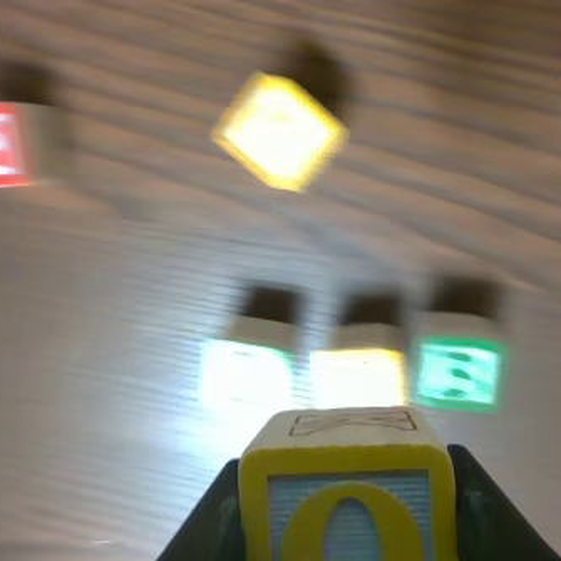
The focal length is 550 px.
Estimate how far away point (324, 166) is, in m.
0.224
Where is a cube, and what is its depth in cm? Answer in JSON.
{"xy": [345, 469], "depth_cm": 7.8}
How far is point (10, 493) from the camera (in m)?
0.283
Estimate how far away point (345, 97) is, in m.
0.215
